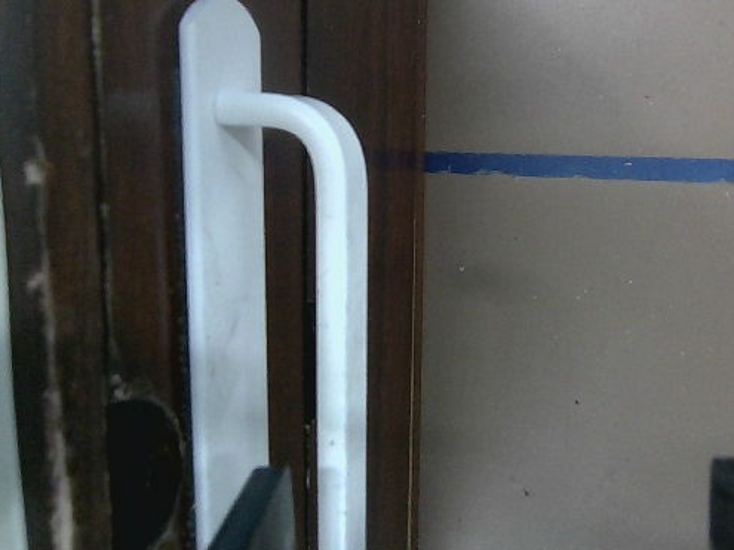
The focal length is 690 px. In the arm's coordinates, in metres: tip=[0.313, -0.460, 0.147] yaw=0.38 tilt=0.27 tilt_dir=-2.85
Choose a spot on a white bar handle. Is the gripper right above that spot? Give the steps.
White bar handle: at (226, 107)
Going straight down, the gripper lands at: (566, 330)
Offset right in the picture ≈ -0.053 m
Offset up in the picture ≈ 0.086 m
Picture right, in the arm's axes = (cos(yaw), sin(yaw)) = (cos(0.38), sin(0.38)) = (0.929, 0.371)
Picture up, in the arm's axes = (-sin(yaw), cos(yaw)) = (-0.371, 0.929)
Move = offset right × picture right + offset up × picture up = -0.053 × (0.929, 0.371) + 0.086 × (-0.371, 0.929) = (-0.081, 0.060) m
Goal = tip + move = (0.313, -0.460) + (-0.081, 0.060) = (0.232, -0.400) m
Length of the move = √((-0.081)² + 0.060²) = 0.101 m
Lined up (within 0.02 m)? 0.101 ≥ 0.02, so no
